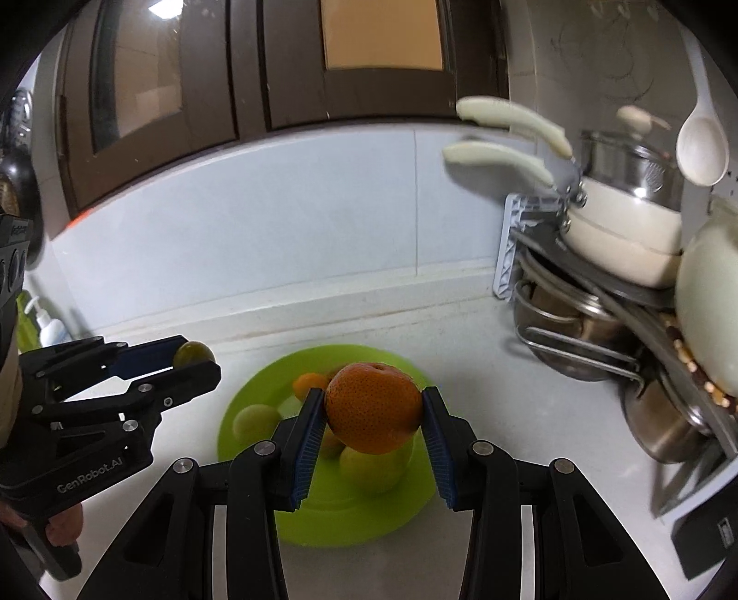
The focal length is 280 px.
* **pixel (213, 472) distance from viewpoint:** 7 centimeters
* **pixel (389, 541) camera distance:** 17 centimeters
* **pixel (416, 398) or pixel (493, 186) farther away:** Pixel (493, 186)
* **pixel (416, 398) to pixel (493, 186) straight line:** 34 centimeters
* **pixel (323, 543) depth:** 16 centimeters
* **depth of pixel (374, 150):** 29 centimeters
